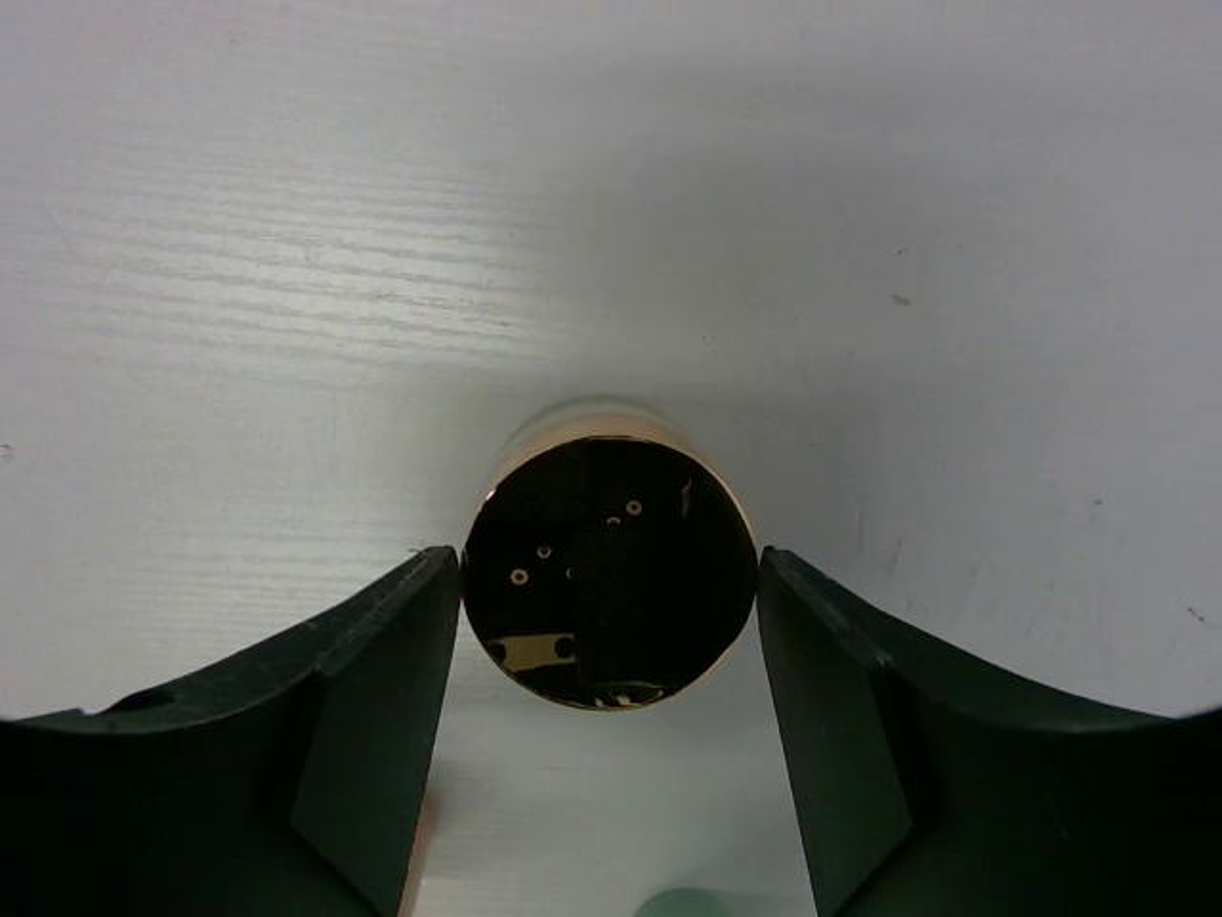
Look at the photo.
A grasp on the tan round compact requires a jaw opening of about 5 cm.
The tan round compact lies at roughly 14 cm from the camera.
